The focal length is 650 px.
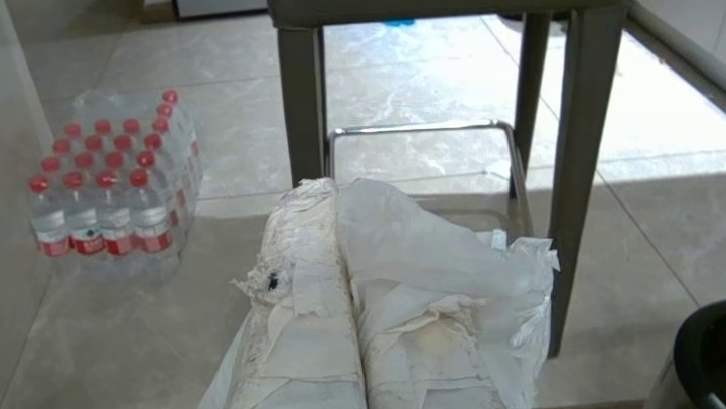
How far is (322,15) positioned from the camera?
2.388 ft

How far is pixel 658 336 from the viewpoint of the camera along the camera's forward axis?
3.525 feet

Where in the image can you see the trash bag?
[446, 257]

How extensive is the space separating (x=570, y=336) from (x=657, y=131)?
0.738 meters

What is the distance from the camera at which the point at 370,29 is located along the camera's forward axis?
7.189ft

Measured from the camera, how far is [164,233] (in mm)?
1157

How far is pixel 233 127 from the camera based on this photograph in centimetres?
167.9

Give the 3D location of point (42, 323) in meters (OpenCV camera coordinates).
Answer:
(-0.570, 0.212, 1.095)

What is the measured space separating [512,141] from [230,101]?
854 millimetres

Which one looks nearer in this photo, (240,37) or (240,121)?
(240,121)

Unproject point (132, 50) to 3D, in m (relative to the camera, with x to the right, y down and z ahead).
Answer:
(-0.771, -0.512, 2.131)

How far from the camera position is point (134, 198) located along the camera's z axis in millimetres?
1113

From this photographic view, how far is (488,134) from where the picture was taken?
1598 mm

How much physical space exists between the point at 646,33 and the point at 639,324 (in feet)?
4.152

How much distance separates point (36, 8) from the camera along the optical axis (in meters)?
2.586

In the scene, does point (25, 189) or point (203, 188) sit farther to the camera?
point (203, 188)

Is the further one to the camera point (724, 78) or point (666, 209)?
point (724, 78)

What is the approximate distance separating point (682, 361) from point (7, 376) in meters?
0.937
